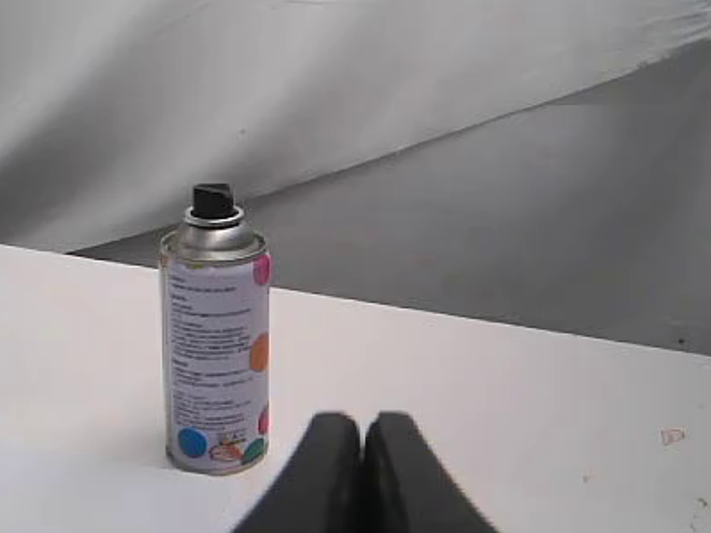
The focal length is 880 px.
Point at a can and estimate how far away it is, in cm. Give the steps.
Position in the image: (218, 352)
Edge pixels: (215, 184), (215, 475)
Apparent size = 475 - 184 = 291 px
Real size ≈ 16.4 cm
Depth = focal length · real size / apparent size = 880 · 16.4 / 291 = 49.6 cm
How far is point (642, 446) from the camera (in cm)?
54.6
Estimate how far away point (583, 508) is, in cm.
48.3
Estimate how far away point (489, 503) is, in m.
0.483
